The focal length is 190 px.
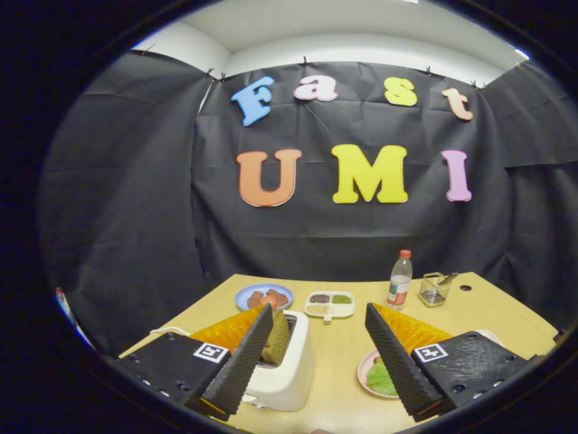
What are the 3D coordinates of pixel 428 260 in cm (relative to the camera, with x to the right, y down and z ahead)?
(69.9, 25.6, 77.9)

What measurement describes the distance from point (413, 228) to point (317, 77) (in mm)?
1096

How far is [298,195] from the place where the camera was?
903 mm

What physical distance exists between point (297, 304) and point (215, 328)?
1.849ft

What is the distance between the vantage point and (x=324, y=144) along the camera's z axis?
86.2 centimetres

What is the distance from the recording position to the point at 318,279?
2.967 ft

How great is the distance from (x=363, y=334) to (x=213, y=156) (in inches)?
42.27

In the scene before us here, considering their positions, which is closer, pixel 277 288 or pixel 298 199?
pixel 277 288

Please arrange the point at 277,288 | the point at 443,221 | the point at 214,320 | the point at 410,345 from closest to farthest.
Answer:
the point at 410,345, the point at 214,320, the point at 277,288, the point at 443,221

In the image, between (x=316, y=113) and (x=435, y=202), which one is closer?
(x=435, y=202)

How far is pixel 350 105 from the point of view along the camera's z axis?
31.68 inches

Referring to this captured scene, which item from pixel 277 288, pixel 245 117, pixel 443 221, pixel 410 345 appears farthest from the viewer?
pixel 245 117

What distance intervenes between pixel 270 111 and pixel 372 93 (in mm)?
565

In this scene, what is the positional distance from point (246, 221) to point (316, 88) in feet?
2.95

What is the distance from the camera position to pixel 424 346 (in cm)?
5.2

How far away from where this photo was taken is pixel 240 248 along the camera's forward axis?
94.8 centimetres

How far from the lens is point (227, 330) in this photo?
9.7 cm

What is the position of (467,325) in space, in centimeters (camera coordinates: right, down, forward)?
(48.4, 36.6, 27.4)

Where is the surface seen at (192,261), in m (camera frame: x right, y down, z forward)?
(-0.529, 0.260, 0.920)

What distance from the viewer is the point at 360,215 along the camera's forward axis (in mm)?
853

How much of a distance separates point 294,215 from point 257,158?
0.37m

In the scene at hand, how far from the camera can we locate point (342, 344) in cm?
36.5
